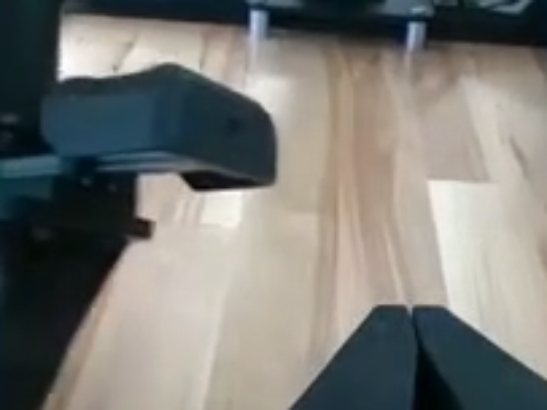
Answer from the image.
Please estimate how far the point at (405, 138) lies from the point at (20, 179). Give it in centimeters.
Estimated: 29 cm.
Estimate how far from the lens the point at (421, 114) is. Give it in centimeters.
It's 49 cm away.
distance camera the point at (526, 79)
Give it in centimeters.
I'd say 55 cm.
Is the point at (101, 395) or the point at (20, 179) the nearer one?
The point at (20, 179) sits closer.
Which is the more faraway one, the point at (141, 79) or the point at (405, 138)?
the point at (405, 138)
